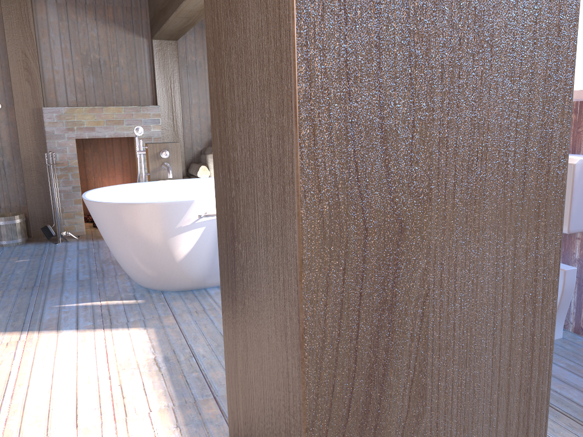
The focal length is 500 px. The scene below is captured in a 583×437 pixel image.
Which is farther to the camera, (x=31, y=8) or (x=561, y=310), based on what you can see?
(x=31, y=8)

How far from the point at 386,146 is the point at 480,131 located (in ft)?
0.28

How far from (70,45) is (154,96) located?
0.94 metres

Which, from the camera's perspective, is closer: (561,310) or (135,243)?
(561,310)

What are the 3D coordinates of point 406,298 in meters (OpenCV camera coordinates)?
(0.09, 0.06, 0.40)

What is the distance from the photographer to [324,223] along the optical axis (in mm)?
360

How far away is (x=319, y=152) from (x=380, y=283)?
11 cm

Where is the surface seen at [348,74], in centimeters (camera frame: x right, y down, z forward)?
(4, -10, 35)

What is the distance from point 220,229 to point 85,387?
194cm

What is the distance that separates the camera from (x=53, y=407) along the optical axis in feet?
6.71

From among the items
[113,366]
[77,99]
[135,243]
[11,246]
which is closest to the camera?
[113,366]

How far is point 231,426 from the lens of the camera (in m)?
0.63

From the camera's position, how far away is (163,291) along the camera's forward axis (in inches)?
133

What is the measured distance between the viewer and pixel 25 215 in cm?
520

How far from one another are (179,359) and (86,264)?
2052mm

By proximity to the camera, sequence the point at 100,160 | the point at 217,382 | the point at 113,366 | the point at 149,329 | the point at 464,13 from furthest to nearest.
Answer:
the point at 100,160, the point at 149,329, the point at 113,366, the point at 217,382, the point at 464,13

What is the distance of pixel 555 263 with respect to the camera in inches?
17.8

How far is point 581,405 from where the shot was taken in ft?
6.39

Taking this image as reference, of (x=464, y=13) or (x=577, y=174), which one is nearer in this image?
(x=464, y=13)

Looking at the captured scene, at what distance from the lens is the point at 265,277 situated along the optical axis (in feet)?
1.43

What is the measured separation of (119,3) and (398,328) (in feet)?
18.5

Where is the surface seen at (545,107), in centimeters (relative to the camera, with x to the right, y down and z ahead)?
(21, -9, 42)

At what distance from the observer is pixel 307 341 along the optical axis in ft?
1.22
